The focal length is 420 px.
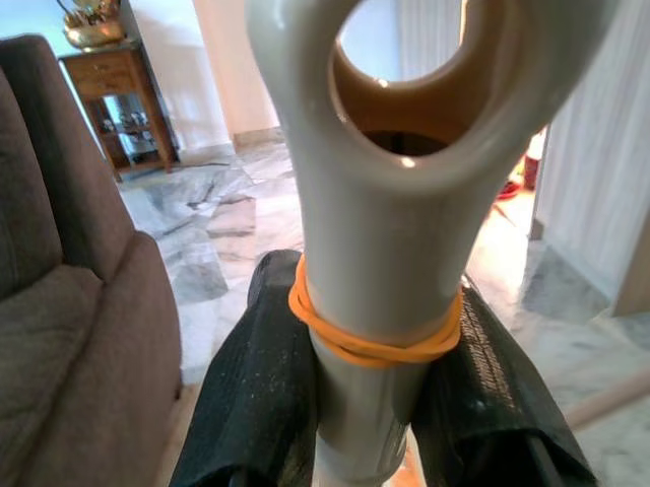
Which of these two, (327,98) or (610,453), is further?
(610,453)

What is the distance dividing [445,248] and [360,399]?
0.028 m

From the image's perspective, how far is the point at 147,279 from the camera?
0.826 meters

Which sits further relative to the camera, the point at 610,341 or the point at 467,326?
the point at 610,341

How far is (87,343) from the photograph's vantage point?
0.585 metres

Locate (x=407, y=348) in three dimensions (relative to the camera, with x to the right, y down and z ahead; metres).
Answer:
(0.012, 0.016, 0.061)

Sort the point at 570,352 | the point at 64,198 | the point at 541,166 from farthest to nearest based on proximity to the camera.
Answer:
the point at 541,166 > the point at 570,352 > the point at 64,198

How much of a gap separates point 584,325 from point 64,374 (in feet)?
3.713

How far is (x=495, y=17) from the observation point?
60mm

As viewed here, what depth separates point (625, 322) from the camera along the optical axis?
1.054 m

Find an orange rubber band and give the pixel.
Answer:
[372,347]

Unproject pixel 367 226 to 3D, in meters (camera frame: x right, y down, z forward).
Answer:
(0.006, -0.002, 0.064)

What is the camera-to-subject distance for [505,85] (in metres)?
0.061

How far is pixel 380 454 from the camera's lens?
82mm

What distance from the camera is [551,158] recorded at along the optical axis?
1213mm

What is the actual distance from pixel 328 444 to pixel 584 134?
121.4 centimetres

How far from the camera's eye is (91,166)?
2.583 ft

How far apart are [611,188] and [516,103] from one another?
3.768 ft
